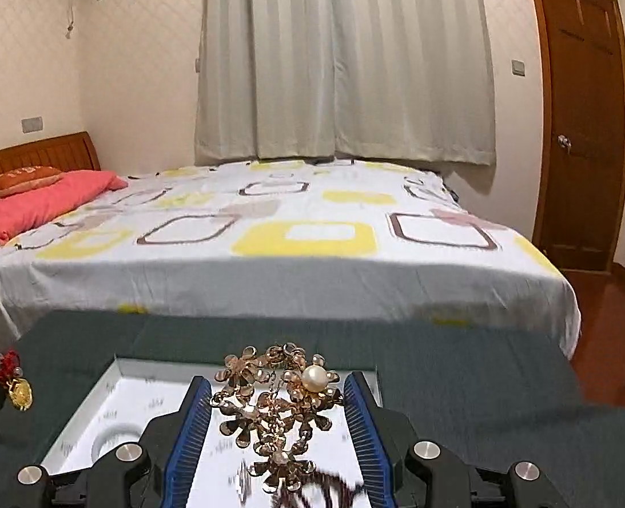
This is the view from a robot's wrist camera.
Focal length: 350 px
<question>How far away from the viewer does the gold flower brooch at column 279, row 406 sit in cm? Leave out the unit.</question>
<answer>11.2</answer>
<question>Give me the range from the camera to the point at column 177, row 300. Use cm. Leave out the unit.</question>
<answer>59.6</answer>
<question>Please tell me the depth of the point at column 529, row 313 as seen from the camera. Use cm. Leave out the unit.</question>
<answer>52.6</answer>
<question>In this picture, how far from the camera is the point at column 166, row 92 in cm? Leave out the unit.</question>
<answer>185.1</answer>
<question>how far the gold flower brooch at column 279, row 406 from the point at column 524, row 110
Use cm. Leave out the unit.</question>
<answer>220.4</answer>
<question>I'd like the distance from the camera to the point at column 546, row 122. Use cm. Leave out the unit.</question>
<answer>166.0</answer>
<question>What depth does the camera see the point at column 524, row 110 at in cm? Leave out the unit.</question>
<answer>166.7</answer>
